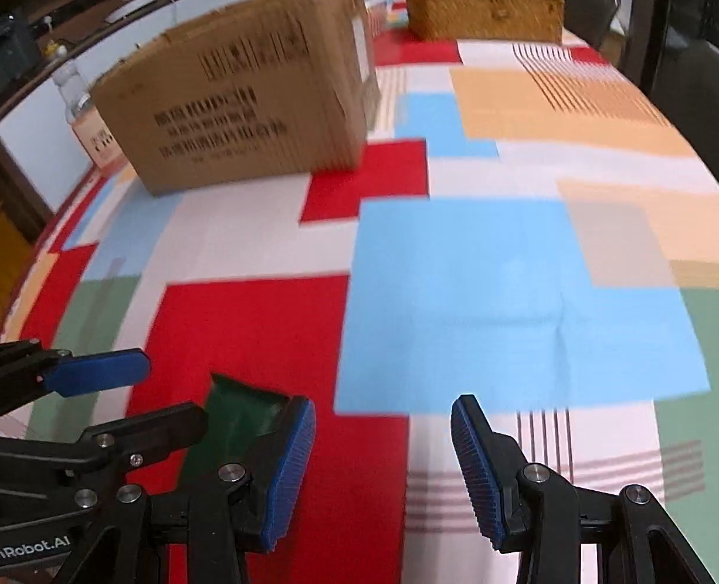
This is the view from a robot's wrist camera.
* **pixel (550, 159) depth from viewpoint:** 26.0 cm
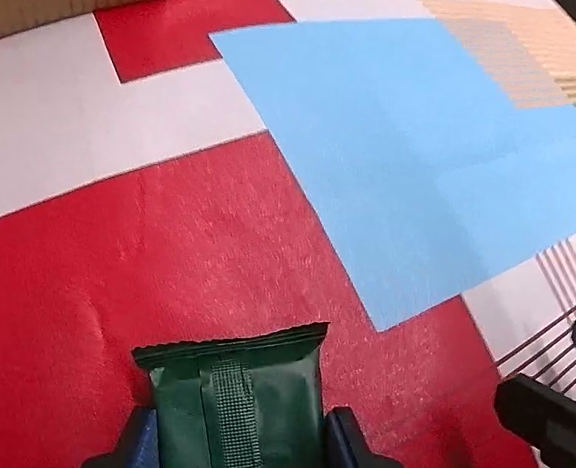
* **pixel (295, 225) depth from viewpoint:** 16.2 cm
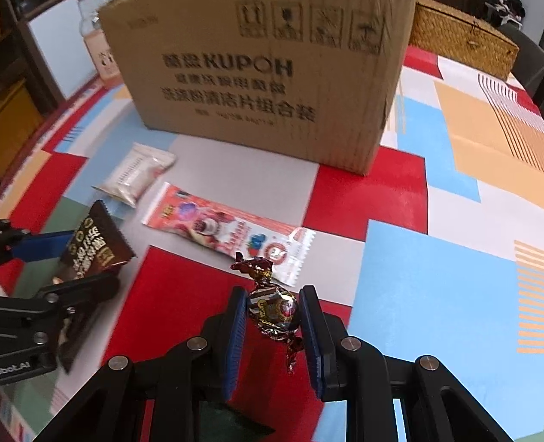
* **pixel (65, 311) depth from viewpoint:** 10.3 cm
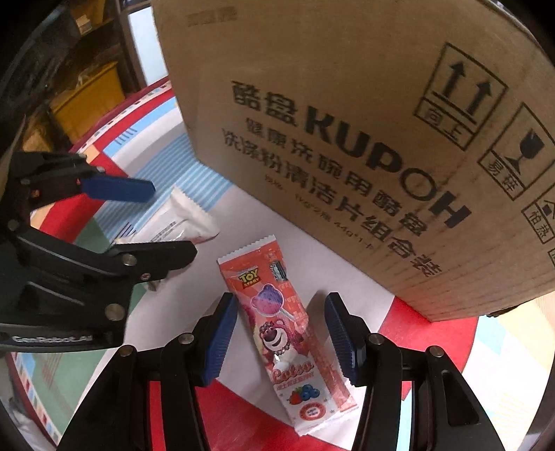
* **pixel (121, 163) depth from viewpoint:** 18.8 cm
